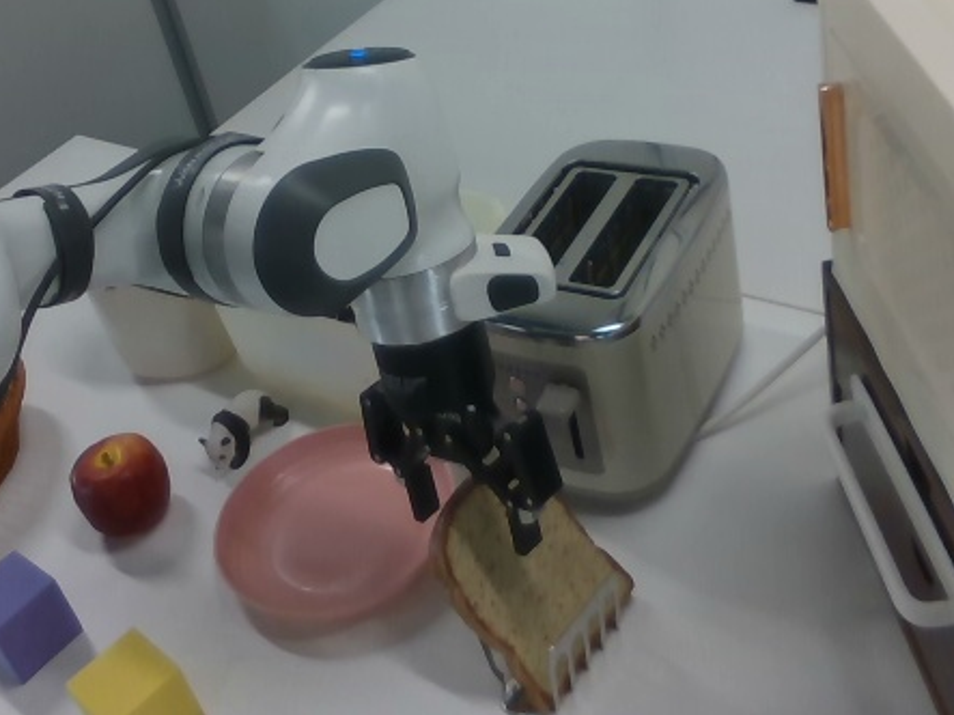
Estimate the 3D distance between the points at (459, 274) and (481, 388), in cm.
8.6
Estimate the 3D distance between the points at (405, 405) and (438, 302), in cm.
8.0
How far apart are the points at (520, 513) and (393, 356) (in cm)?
13.7
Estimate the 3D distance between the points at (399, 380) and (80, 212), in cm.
22.7
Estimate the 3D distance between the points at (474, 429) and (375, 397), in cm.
9.0
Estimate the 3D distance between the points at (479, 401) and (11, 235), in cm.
31.1
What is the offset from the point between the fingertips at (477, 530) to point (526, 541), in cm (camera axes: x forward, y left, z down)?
-4.2, -3.0, -0.4
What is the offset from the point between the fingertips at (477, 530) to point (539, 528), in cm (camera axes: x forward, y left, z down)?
-4.2, -3.9, -1.2
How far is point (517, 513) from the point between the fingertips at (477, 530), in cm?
5.9
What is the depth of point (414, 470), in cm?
91.3
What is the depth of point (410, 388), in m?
0.821
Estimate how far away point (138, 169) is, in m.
0.772
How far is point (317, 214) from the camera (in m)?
0.697
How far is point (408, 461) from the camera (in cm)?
88.9
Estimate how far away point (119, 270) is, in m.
0.761
